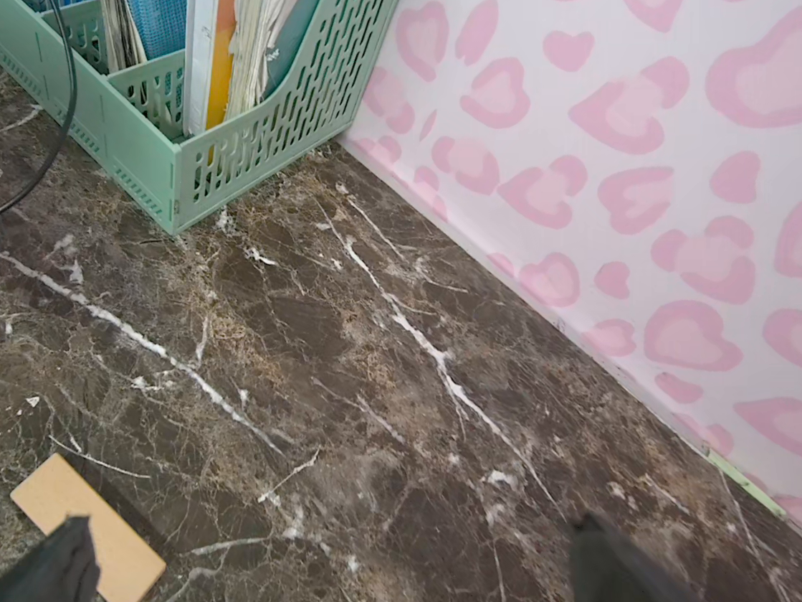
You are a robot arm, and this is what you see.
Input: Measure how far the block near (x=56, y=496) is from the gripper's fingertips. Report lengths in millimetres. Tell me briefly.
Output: 243 mm away.
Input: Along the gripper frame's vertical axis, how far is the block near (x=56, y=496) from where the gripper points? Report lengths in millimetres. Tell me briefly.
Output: It's 139 mm down.
